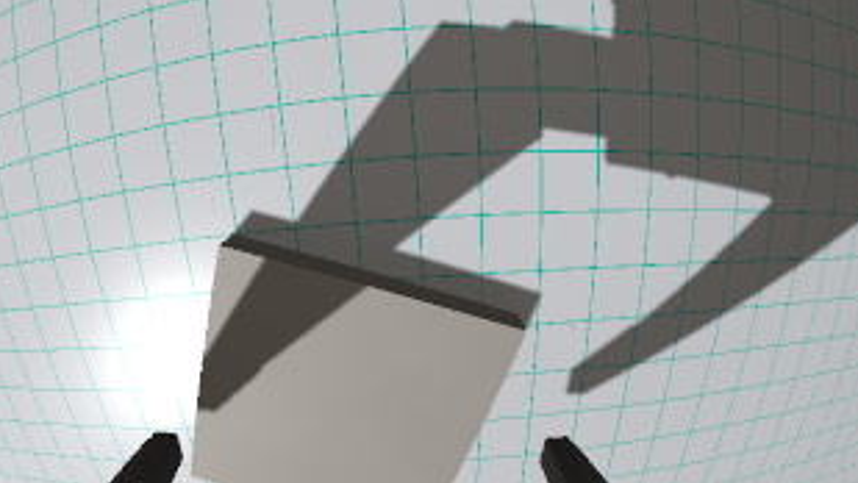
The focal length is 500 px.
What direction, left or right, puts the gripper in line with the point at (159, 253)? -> left
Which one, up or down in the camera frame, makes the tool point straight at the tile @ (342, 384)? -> up
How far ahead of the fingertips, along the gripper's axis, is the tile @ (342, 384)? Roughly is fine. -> roughly 1 cm
